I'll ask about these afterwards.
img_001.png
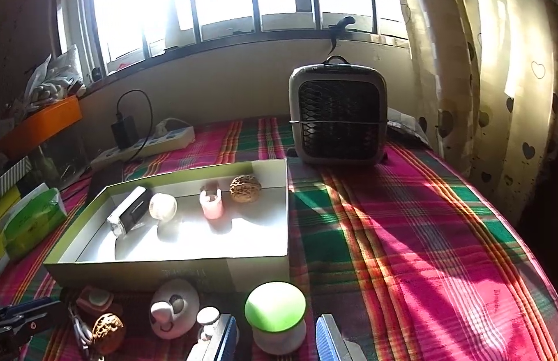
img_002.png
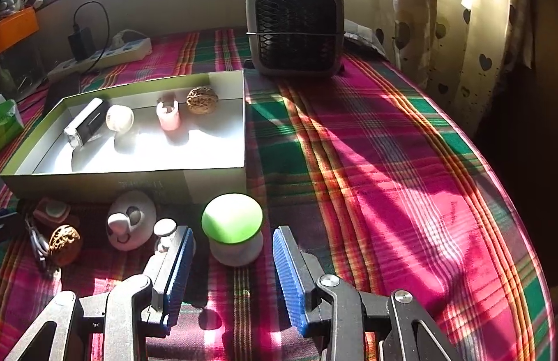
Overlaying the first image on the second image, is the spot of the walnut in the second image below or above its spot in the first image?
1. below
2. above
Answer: 2
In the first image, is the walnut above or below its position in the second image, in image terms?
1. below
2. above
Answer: 1
